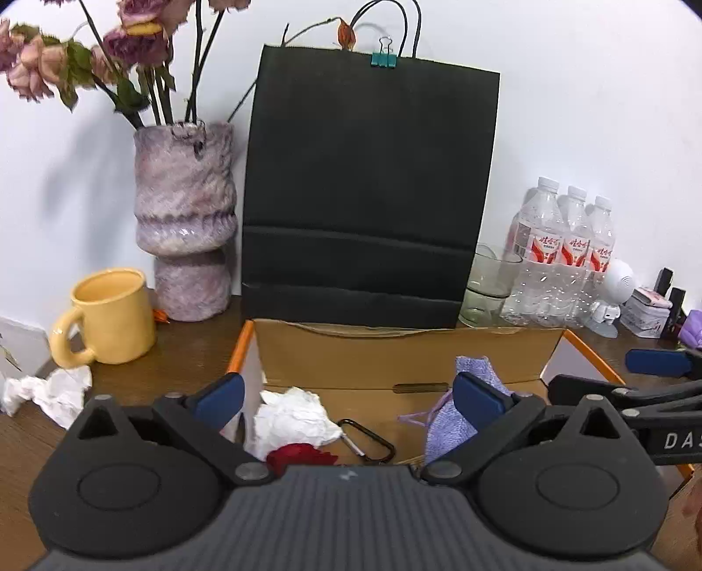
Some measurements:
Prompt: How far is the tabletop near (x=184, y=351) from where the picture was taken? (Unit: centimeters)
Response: approximately 32.9 centimeters

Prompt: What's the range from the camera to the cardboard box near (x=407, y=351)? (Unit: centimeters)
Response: approximately 29.3 centimeters

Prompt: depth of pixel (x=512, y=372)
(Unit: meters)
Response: approximately 0.322 meters

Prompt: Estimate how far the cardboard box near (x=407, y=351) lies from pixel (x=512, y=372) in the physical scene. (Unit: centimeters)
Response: approximately 13.3 centimeters

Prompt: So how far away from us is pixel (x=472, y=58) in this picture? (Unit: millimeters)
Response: approximately 345 millimeters

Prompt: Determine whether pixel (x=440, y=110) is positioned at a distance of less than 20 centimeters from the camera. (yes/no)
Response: no

